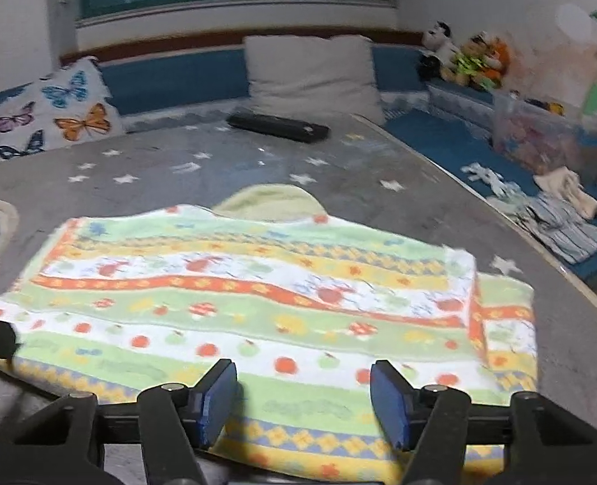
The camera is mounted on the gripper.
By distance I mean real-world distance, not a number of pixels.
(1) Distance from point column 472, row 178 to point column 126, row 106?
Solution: around 5 ft
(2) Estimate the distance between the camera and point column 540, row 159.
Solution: around 4 ft
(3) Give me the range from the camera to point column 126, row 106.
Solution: around 6 ft
